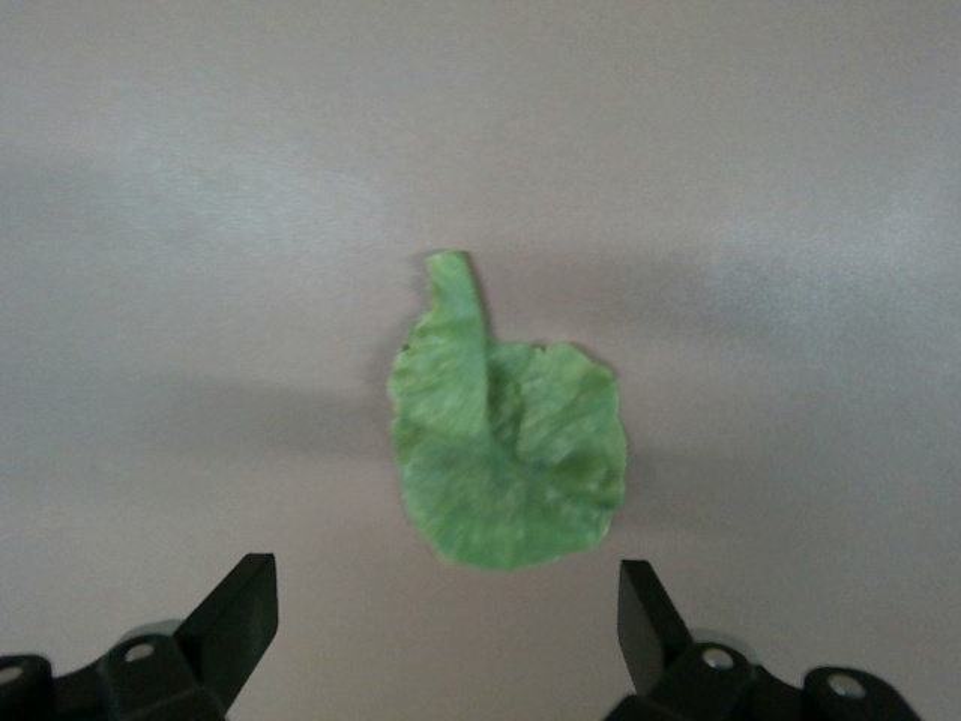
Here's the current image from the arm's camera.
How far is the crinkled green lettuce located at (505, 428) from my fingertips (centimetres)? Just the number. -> 10.6
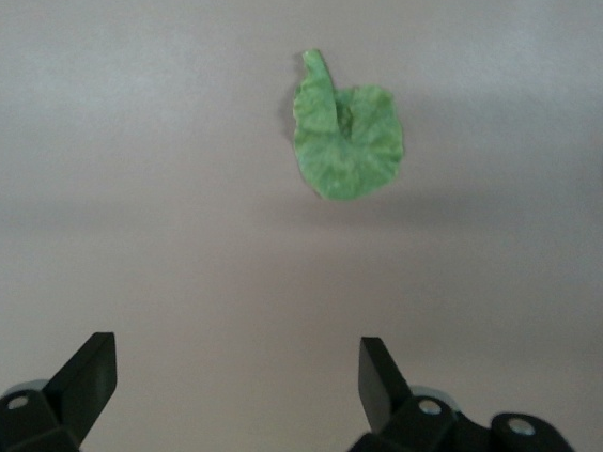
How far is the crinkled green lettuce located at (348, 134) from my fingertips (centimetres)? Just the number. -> 28.9
